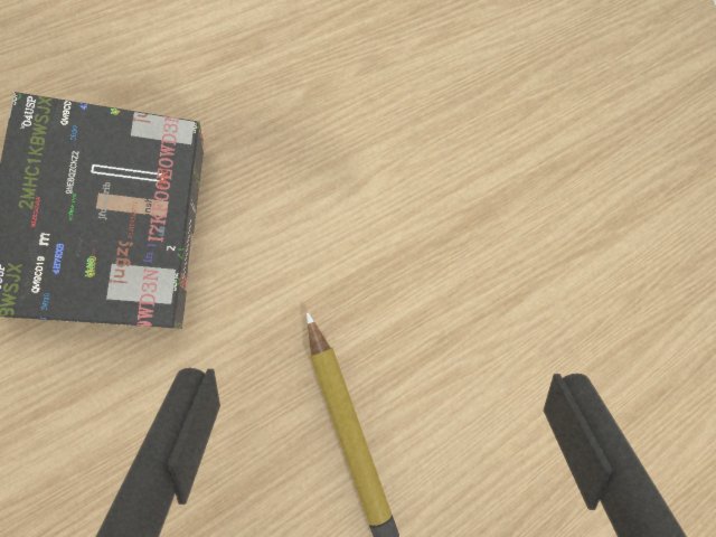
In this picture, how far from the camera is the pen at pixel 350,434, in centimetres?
19.0 cm.
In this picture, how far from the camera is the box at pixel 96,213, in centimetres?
16.5 cm.
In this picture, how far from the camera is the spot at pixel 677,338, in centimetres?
24.7 cm.
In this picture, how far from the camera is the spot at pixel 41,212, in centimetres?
16.1 cm.
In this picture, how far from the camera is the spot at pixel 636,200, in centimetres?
25.4 cm.
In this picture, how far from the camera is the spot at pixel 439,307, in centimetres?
21.8 cm.
